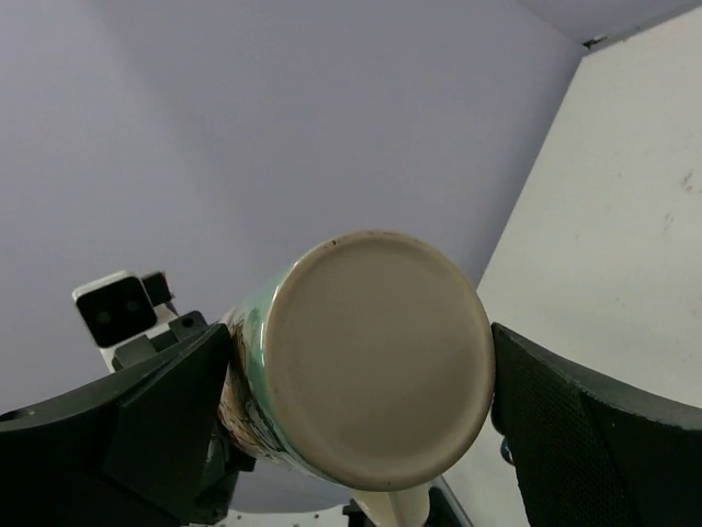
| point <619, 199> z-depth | 0.52m |
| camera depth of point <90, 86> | 0.60m |
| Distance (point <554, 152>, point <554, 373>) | 0.68m |
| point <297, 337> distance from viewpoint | 0.11m |
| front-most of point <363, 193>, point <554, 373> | point <554, 373> |
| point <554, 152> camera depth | 0.69m |
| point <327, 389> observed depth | 0.11m |
